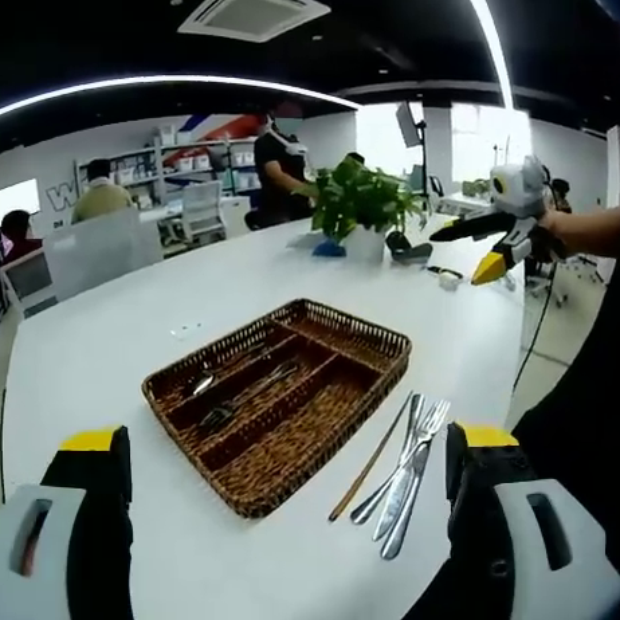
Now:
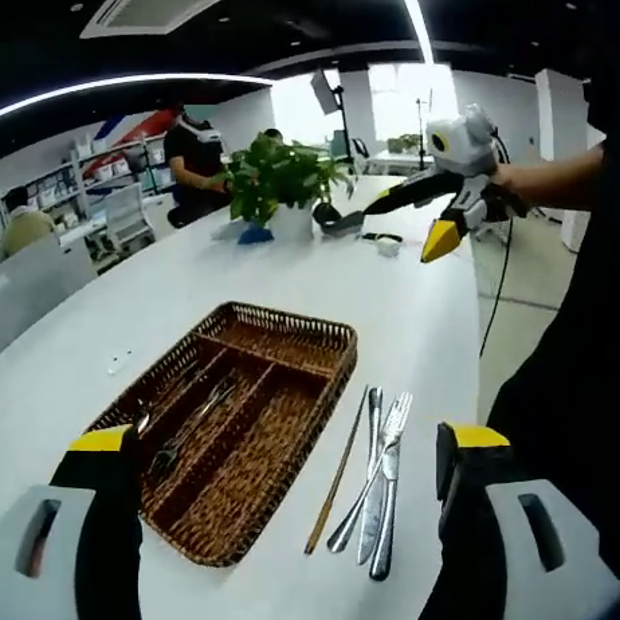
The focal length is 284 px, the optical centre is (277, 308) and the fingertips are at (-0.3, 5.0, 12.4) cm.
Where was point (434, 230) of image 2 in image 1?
[485, 260]
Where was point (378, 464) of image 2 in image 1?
[409, 456]
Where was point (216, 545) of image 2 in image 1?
[249, 497]
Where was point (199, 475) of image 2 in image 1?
[248, 434]
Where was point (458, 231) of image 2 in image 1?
[505, 263]
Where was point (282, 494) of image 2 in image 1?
[322, 463]
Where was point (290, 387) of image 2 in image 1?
[346, 378]
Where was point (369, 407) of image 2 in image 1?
[410, 408]
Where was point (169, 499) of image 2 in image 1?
[212, 450]
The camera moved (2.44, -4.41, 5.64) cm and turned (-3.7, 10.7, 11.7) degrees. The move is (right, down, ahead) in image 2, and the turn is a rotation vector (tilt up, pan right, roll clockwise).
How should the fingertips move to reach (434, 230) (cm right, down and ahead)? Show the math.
Match in image 1: (485, 260)
Lens distortion: too large to triangulate
Estimated depth ≈ 23.3 cm
Right of the camera ≈ 14.9 cm
Down from the camera ≈ -7.5 cm
Offset = (right, down, depth) - fingertips = (14.9, -7.5, 23.3) - (-0.3, 5.0, 12.4) = (15.2, -12.5, 10.9) cm
Is that point where the fingertips would close? no
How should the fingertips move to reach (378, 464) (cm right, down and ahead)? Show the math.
Match in image 1: (409, 456)
Lens distortion: too large to triangulate
Estimated depth ≈ 26.5 cm
Right of the camera ≈ 11.2 cm
Down from the camera ≈ 17.3 cm
Offset = (right, down, depth) - fingertips = (11.2, 17.3, 26.5) - (-0.3, 5.0, 12.4) = (11.5, 12.3, 14.1) cm
Is that point where the fingertips would close? no
